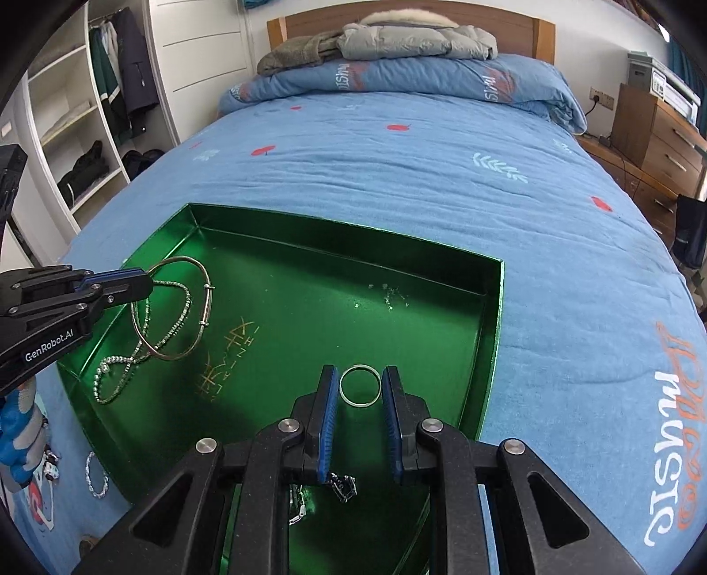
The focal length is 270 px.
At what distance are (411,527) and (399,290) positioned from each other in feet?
0.469

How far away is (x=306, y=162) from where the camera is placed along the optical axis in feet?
1.125

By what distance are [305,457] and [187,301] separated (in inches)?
6.91

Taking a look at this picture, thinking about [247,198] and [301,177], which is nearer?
[247,198]

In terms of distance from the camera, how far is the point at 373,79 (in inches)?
29.34

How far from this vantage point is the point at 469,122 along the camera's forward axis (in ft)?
1.580

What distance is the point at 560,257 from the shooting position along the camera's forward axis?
200mm

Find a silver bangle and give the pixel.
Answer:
(207, 304)

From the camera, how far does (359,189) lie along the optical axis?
282mm

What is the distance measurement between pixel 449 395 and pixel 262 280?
152 millimetres

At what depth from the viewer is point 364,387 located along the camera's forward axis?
0.142 m

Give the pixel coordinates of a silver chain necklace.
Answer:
[176, 327]

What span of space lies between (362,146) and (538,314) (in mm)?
348

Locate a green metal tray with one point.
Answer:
(491,319)

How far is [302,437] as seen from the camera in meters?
0.075

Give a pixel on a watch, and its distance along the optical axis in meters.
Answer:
(342, 484), 0.104 meters

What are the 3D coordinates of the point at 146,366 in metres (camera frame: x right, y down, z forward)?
(-0.160, 0.048, 0.153)

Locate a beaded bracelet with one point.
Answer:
(95,476)

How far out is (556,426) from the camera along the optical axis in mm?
115

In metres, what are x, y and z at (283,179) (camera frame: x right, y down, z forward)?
(-0.097, -0.156, 0.313)

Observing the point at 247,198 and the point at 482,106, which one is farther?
the point at 482,106

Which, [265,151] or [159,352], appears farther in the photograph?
[265,151]

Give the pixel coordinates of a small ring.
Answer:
(359, 385)
